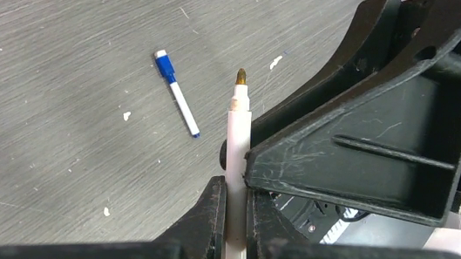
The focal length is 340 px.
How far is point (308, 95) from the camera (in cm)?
15.4
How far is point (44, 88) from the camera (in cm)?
34.0
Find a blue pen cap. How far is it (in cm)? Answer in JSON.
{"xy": [162, 59], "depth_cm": 39.7}
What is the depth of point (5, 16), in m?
0.325
